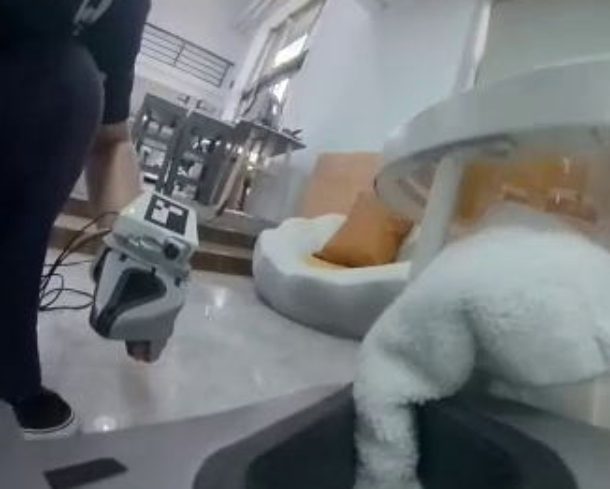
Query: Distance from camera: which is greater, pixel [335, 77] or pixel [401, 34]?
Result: Of pixel [335, 77] and pixel [401, 34], the more remote from the camera is pixel [335, 77].
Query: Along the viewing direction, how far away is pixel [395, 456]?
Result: Looking through the camera, pixel [395, 456] is about 8 cm away.
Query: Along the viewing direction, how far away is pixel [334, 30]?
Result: The depth at pixel [334, 30] is 292 cm.
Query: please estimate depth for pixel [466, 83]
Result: In camera coordinates, pixel [466, 83] has a depth of 157 cm.
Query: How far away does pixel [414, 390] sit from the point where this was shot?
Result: The distance from the camera to pixel [414, 390] is 8 cm.
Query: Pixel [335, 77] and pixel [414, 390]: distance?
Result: Going straight from pixel [335, 77] to pixel [414, 390] covers 309 cm.
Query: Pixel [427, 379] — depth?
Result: The photo places pixel [427, 379] at a depth of 8 cm.
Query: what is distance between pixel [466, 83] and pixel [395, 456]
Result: The distance of pixel [466, 83] from pixel [395, 456] is about 217 cm.
